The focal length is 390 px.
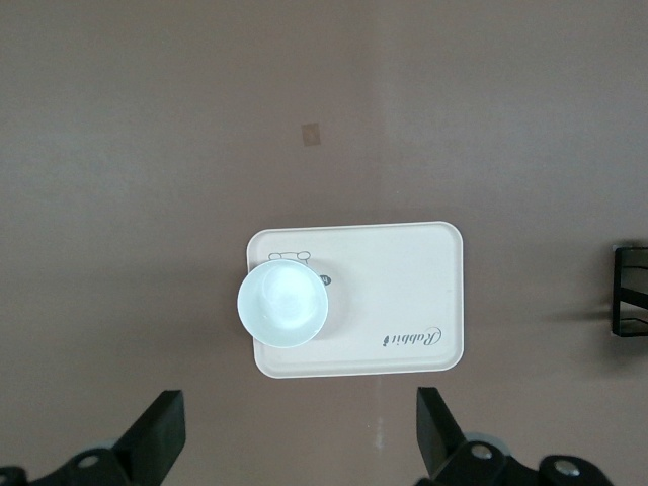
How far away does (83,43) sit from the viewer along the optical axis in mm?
532

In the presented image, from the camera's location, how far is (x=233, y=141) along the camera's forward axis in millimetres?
546

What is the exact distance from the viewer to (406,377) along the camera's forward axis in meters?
0.583

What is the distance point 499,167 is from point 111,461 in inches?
22.13

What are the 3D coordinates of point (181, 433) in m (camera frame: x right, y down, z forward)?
(-0.055, 0.071, 0.148)

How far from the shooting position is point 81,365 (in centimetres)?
58.6

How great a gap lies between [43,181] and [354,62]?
0.471m

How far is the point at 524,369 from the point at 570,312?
0.350 ft

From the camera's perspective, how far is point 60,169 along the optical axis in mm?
553

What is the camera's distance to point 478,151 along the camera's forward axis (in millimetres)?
546

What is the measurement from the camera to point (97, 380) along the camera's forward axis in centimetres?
58.8

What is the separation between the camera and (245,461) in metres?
0.601

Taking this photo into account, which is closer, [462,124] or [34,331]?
[462,124]

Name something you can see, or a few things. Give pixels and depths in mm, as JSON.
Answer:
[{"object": "tray", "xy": [406, 304], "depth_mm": 569}, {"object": "bowl", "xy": [285, 304], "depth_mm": 555}]

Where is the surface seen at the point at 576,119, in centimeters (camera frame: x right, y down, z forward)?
(34.6, -17.7, 54.0)

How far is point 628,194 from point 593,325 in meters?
0.194

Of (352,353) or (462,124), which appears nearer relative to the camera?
(462,124)
